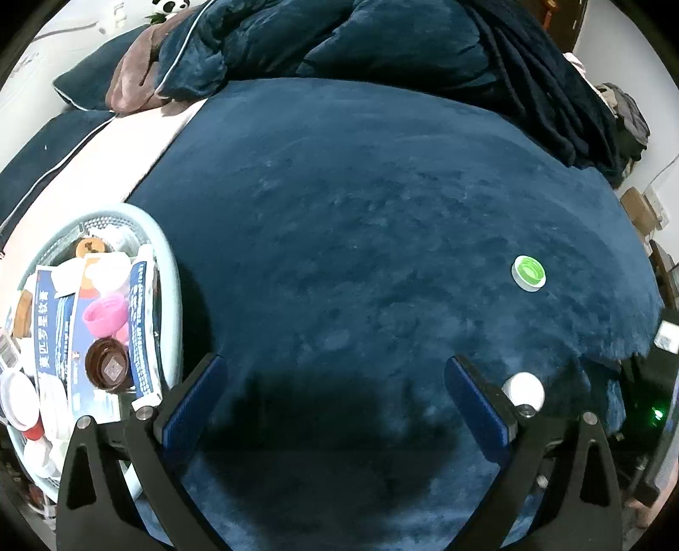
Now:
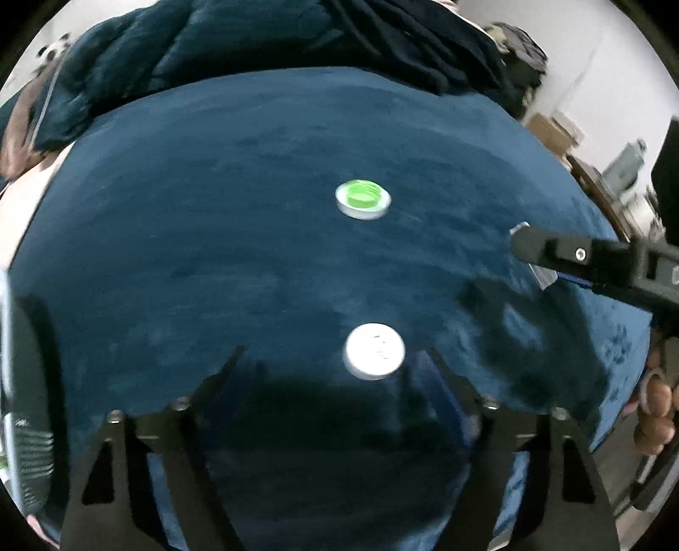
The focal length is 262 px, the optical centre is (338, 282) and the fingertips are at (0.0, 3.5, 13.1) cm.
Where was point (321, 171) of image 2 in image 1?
[495, 233]
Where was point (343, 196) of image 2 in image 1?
[518, 267]
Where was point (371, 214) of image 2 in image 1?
[534, 289]
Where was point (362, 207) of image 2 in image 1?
[529, 282]
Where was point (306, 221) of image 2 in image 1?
[489, 280]
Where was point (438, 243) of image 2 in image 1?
[564, 321]
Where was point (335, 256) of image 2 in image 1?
[507, 317]
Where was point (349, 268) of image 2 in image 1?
[514, 329]
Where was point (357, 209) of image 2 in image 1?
[526, 282]
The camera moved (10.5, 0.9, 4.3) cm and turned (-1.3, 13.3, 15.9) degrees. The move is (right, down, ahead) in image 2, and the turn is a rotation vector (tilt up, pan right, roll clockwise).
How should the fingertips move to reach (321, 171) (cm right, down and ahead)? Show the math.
Same point in image 1: (495, 233)
Lens distortion: too large to triangulate
Depth: about 23.4 cm
Right of the camera: about -1.6 cm
Down from the camera: about -10.6 cm
From the fingertips = (right, down, depth) - fingertips = (-1.6, -10.6, 23.4) - (0.0, 3.5, 13.1) = (-1.6, -14.1, 10.3) cm
Between the fingers? no
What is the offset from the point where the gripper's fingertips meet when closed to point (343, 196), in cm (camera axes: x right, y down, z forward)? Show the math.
Same point in image 1: (518, 267)
Lens distortion: too large to triangulate
Depth: about 20.0 cm
Right of the camera: about 0.4 cm
Down from the camera: about -6.9 cm
From the fingertips = (right, down, depth) - fingertips = (0.4, -6.9, 20.0) - (0.0, 3.5, 13.1) = (0.4, -10.4, 6.9) cm
Between the fingers? no
